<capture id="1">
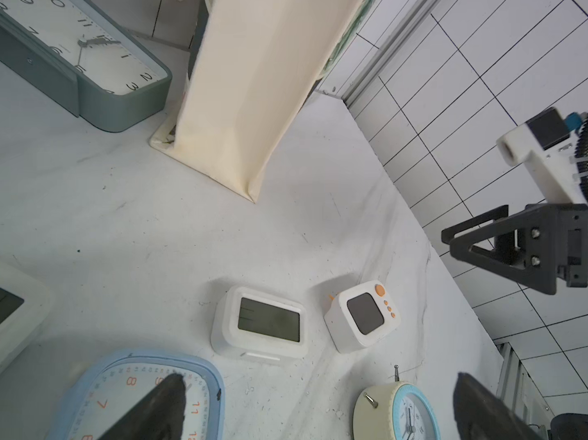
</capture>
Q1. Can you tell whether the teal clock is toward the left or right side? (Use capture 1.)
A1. left

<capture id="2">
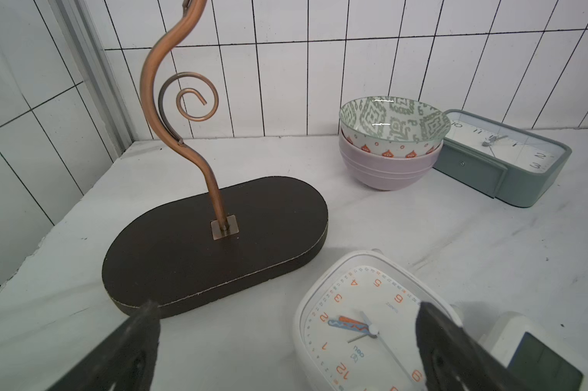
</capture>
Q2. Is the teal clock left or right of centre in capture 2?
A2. right

